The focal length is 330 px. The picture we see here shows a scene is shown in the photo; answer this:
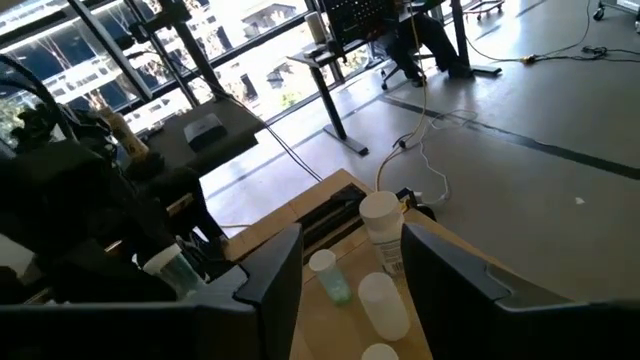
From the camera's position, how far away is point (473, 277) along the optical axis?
0.068 metres

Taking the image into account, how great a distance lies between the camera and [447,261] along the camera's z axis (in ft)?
0.250

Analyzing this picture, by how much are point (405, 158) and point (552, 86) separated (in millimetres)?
1195

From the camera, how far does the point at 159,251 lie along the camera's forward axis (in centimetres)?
25.4

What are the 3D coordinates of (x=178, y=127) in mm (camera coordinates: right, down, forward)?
(-531, -191, 1154)

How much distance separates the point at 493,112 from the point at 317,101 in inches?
80.12

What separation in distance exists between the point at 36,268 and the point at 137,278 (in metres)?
0.061

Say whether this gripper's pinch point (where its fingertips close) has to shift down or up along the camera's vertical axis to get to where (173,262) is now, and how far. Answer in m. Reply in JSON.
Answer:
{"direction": "down", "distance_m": 0.047}

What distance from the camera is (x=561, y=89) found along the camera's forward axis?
226.1cm

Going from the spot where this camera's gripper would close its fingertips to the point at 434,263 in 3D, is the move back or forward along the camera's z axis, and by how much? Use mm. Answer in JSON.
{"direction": "back", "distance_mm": 28}

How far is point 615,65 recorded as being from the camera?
2.241 m

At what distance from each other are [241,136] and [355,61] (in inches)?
129.74

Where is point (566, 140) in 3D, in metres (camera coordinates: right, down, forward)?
(1.391, -0.232, 1.853)

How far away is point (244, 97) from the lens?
3544 mm

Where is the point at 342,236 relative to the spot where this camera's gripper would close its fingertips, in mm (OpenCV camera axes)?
(22, 93, 535)

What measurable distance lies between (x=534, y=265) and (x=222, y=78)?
3.179 meters

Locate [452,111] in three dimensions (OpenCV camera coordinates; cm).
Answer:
(101.3, -55.5, 258.8)

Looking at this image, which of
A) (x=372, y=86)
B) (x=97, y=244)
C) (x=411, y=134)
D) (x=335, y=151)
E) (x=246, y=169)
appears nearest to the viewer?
(x=97, y=244)

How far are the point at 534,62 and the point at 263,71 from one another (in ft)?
8.441

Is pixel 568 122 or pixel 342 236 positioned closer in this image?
pixel 342 236

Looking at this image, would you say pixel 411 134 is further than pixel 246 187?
No

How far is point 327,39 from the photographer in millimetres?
2483

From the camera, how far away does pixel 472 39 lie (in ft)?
11.342

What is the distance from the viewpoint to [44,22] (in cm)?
271.4

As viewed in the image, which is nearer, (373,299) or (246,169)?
(373,299)

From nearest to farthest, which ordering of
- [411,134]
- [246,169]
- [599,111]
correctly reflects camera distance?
[599,111] < [411,134] < [246,169]

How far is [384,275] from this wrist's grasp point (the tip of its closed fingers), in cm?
18.7
